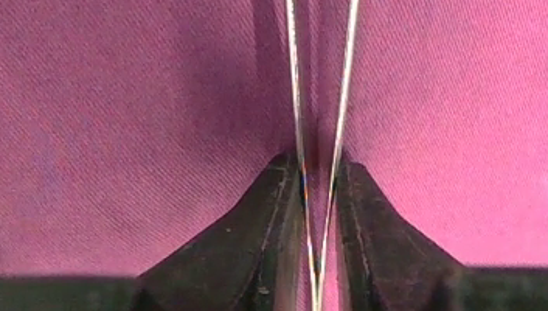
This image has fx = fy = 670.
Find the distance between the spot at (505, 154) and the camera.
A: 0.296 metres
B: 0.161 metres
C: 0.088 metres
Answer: B
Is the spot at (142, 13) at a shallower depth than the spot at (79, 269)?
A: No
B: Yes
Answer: B
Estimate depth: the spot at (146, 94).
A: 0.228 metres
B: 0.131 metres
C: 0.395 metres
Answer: B
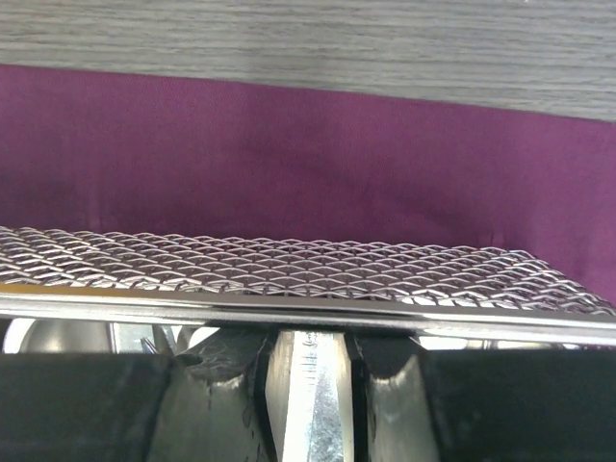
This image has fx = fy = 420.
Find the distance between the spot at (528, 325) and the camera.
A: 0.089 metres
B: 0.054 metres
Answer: A
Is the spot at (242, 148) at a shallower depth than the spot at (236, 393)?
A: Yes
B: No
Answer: B
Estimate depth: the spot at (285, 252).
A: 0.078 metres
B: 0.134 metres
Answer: B
